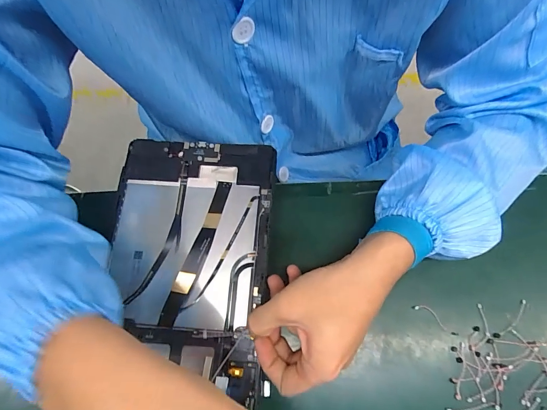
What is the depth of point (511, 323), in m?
0.299
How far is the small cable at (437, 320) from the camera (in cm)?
30.1
